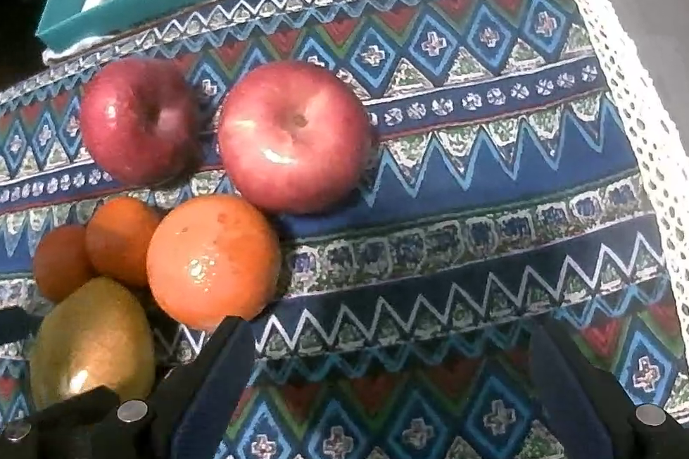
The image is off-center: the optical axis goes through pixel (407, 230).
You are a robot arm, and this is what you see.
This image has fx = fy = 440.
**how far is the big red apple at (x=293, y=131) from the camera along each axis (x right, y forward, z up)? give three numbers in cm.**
(-4.0, 17.4, 3.4)

